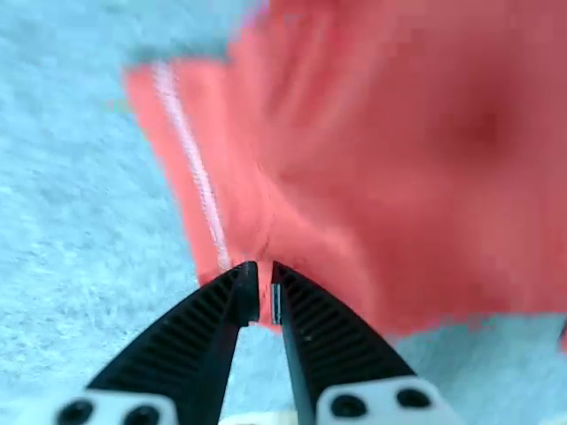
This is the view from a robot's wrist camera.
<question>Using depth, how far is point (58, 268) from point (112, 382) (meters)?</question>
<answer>Roughly 0.130 m.</answer>
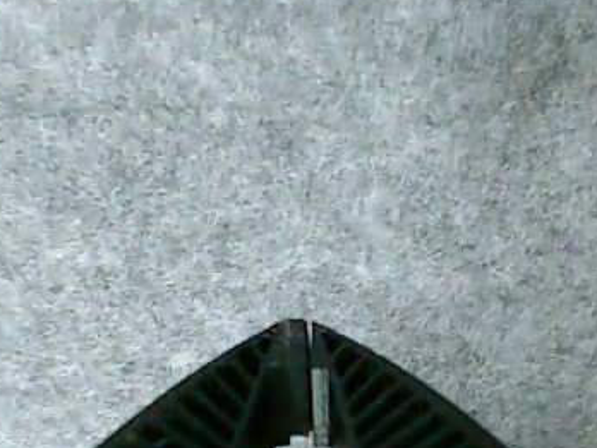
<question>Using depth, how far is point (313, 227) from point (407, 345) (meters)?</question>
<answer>Roughly 0.042 m.</answer>
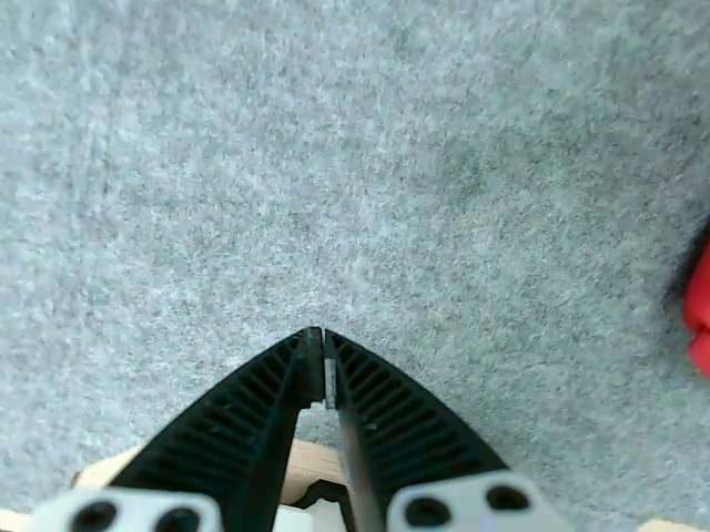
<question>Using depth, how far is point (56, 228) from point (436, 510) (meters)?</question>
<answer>Roughly 0.169 m.</answer>
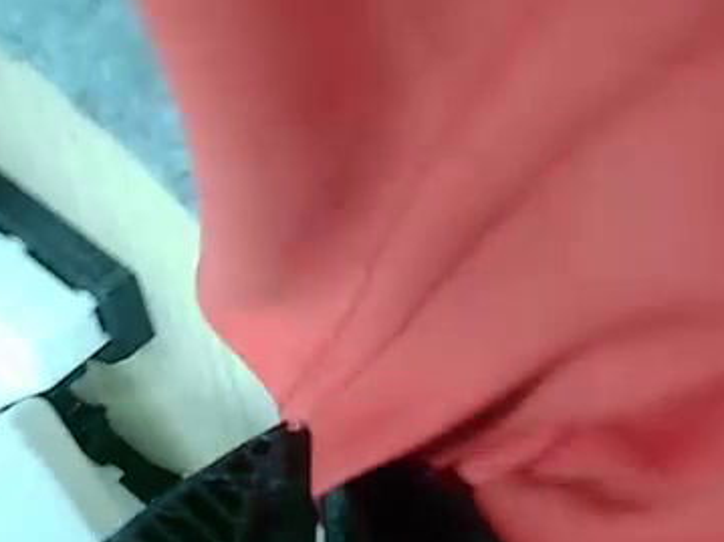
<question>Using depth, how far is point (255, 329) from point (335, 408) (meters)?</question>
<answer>Roughly 0.015 m.</answer>
